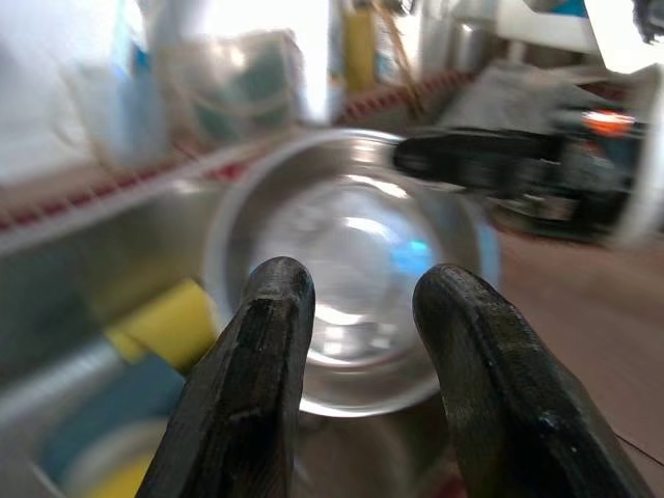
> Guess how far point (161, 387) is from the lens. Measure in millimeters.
287 millimeters
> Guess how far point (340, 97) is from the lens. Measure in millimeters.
466 millimeters
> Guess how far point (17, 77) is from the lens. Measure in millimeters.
334 millimeters
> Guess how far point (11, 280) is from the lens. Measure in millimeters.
310 millimeters
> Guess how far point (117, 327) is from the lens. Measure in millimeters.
385 millimeters
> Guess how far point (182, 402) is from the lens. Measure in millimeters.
61 millimeters
